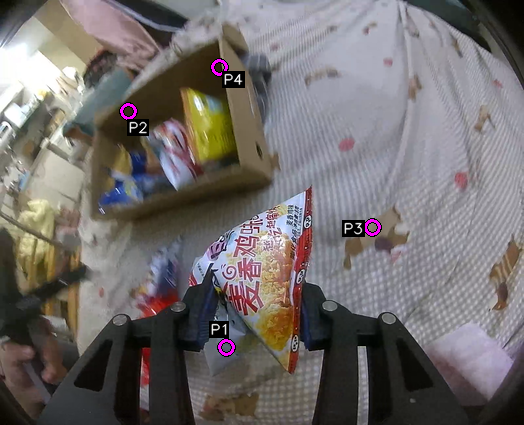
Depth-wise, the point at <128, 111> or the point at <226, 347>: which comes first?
the point at <226, 347>
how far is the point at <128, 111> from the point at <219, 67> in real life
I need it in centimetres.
17.2 cm
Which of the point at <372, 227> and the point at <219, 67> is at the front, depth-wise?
the point at <372, 227>
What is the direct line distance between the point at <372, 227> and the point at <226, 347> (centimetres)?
16.5 cm
